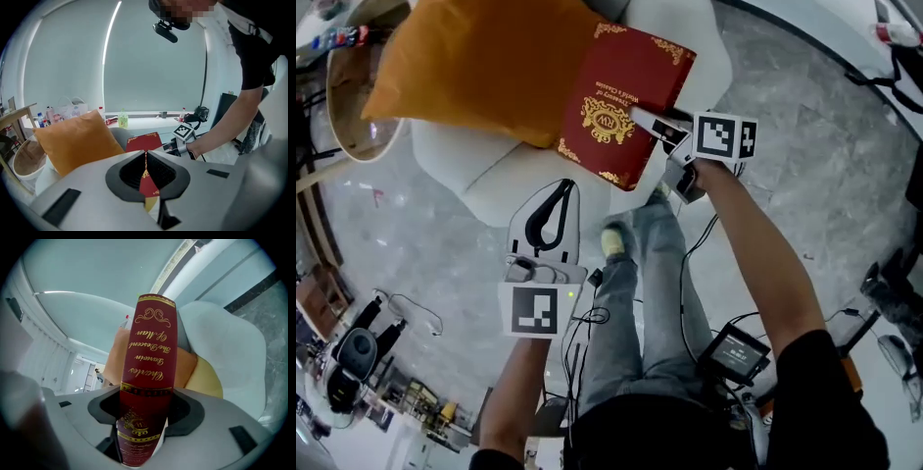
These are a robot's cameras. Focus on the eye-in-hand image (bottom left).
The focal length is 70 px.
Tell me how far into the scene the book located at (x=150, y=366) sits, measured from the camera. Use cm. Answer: The book located at (x=150, y=366) has a depth from the camera of 7.1 cm.
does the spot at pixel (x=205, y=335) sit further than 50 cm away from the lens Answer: no
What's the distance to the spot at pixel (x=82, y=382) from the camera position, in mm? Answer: From where the picture was taken, the spot at pixel (x=82, y=382) is about 5334 mm away.
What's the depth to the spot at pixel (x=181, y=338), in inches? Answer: The z-distance from the camera to the spot at pixel (x=181, y=338) is 12.6 in.
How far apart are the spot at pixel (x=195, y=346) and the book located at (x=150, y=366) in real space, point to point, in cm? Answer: Between the spot at pixel (x=195, y=346) and the book located at (x=150, y=366), the distance is 31.8 cm.
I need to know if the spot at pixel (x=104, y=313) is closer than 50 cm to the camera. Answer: no
